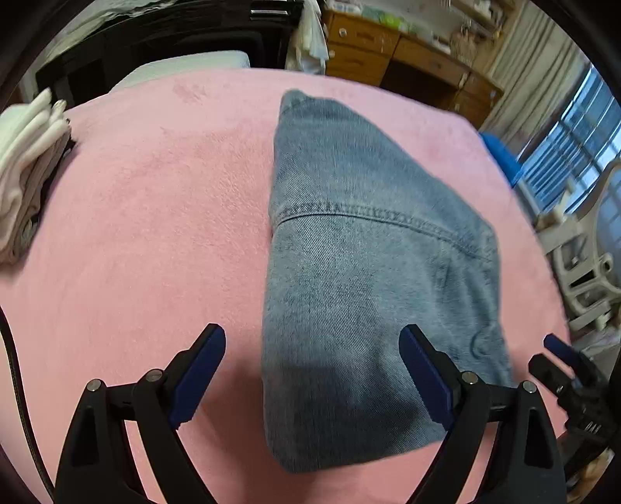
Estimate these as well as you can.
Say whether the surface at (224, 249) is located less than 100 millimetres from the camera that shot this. No
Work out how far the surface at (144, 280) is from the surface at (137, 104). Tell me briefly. Roughly 407 millimetres in a straight line.
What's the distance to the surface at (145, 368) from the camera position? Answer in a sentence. I'd say 163 millimetres.
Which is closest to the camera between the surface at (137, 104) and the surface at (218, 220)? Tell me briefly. Should be the surface at (218, 220).
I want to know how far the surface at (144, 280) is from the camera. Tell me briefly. 196 millimetres.
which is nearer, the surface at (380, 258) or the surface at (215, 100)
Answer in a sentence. That would be the surface at (380, 258).
